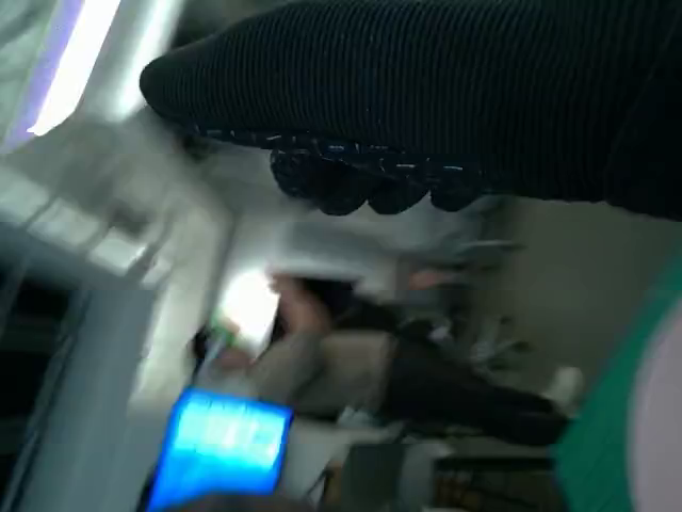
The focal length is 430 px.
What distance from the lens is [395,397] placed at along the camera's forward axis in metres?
1.626

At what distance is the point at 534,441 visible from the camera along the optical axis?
5.259 ft

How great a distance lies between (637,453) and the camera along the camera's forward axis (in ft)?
0.771

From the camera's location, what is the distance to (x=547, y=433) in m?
1.604

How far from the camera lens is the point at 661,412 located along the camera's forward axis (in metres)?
0.231

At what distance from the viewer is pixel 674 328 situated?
0.758 ft

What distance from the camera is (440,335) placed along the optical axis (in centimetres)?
265.6

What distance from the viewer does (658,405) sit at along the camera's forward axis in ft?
0.761
